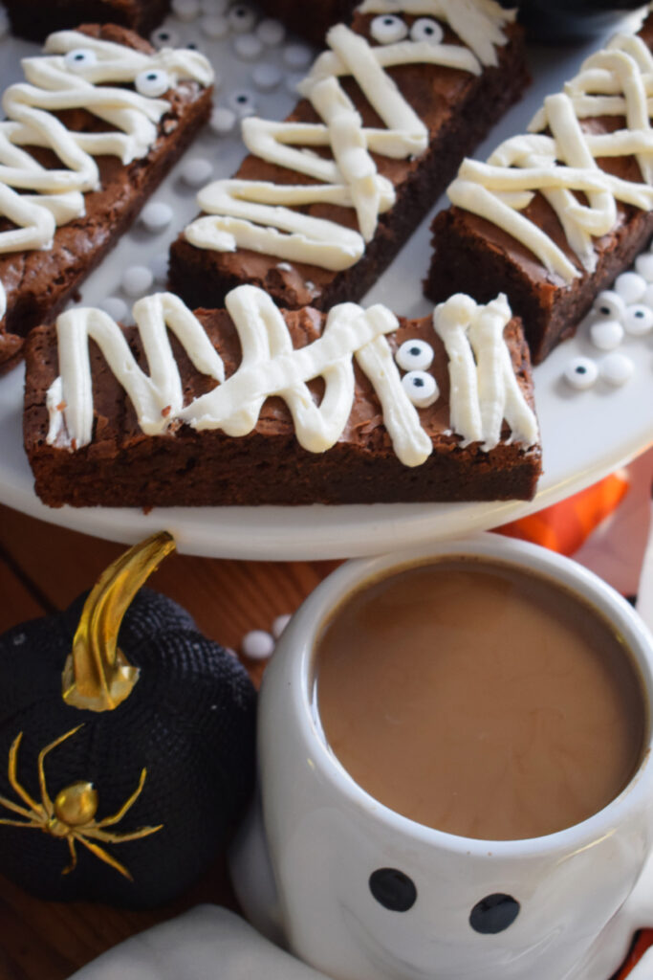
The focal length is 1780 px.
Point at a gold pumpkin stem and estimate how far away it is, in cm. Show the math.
Location: (100, 629)
Opposite edges: (81, 707), (160, 531)
Span in pixels = sqrt((160 - 81)**2 + (707 - 531)**2) = 193 px
Real span ~ 3.9 cm
Depth = focal length * real span / span in pixels = 1780 * 3.9 / 193 = 36.0 cm
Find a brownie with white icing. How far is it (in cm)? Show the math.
Location: (279, 407)
Opposite edges: (29, 407), (530, 403)
Span in pixels = sqrt((530 - 29)**2 + (407 - 403)**2) = 501 px
Real span ~ 10.8 cm
Depth = focal length * real span / span in pixels = 1780 * 10.8 / 501 = 38.4 cm
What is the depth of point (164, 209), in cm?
44.6
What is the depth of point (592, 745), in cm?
35.7
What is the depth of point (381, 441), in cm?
38.0
